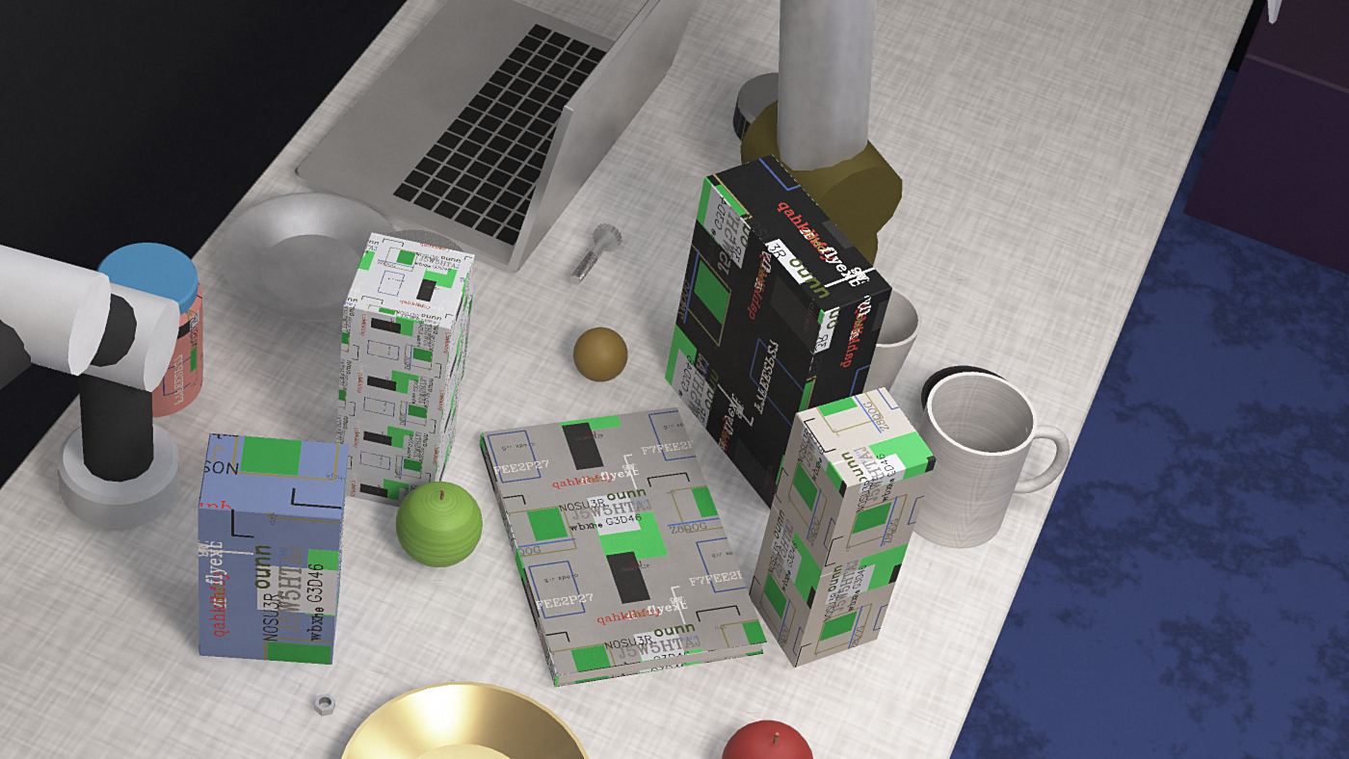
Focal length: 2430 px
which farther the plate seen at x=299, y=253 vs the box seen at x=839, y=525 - the plate
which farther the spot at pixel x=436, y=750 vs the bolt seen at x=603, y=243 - the bolt seen at x=603, y=243
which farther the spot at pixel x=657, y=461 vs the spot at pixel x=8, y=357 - the spot at pixel x=657, y=461
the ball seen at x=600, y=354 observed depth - 6.1 feet
